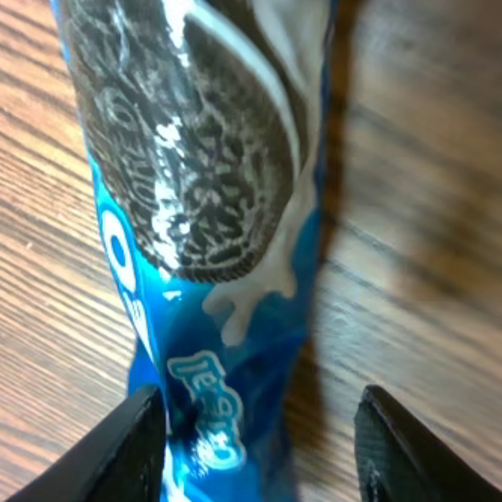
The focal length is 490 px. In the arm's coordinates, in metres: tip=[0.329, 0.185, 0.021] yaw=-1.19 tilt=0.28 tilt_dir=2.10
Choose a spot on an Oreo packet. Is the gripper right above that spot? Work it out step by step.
Oreo packet: pixel (196, 38)
Going straight down, the gripper lands at: (258, 409)
Offset right in the picture: about -0.006 m
Offset up in the picture: about 0.068 m
Picture right, in the arm's axes = (cos(yaw), sin(yaw)) = (cos(-1.19), sin(-1.19)) = (0.372, -0.928)
Picture up, in the arm's axes = (-sin(yaw), cos(yaw)) = (0.928, 0.372)
Move = offset right * picture right + offset up * picture up = -0.006 * (0.372, -0.928) + 0.068 * (0.928, 0.372) = (0.061, 0.031) m
Target = tip + move = (0.329, 0.185) + (0.061, 0.031) = (0.390, 0.216) m
Length of the move = sqrt(0.061^2 + 0.031^2) = 0.068 m
Lined up (within 0.02 m)? 0.068 >= 0.02, so no
